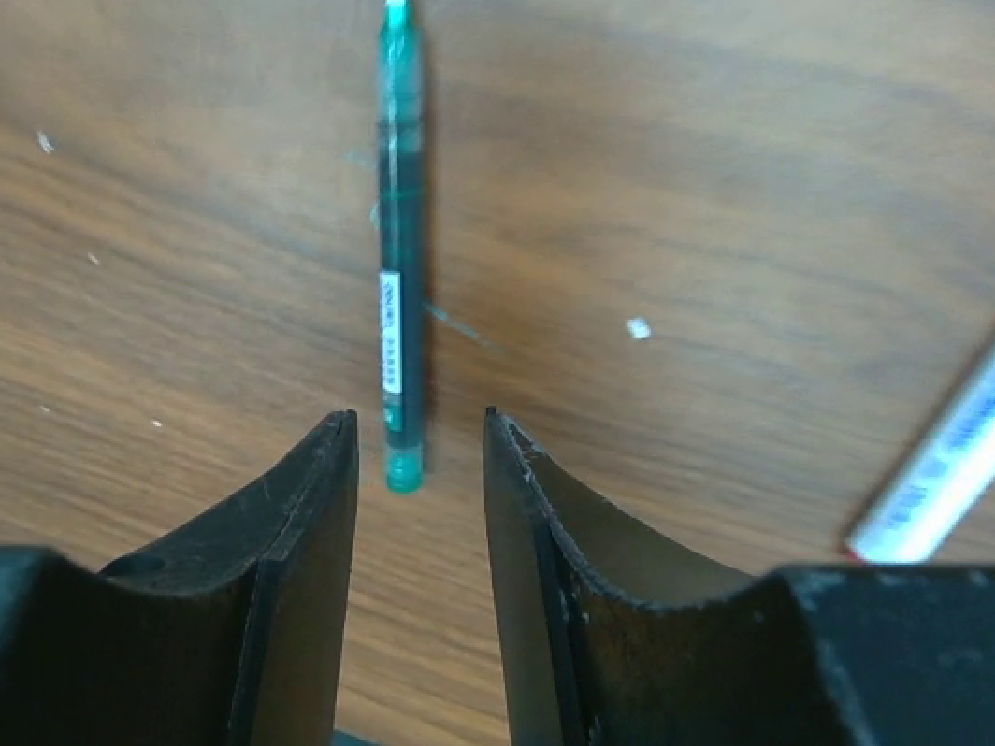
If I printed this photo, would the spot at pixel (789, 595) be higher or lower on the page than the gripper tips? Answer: lower
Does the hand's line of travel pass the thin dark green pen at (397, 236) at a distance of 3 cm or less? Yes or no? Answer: yes
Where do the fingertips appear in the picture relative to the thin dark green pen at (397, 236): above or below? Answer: below
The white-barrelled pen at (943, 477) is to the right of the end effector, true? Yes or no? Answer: yes
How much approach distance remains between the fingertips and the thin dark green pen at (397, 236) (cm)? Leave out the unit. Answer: 4.3
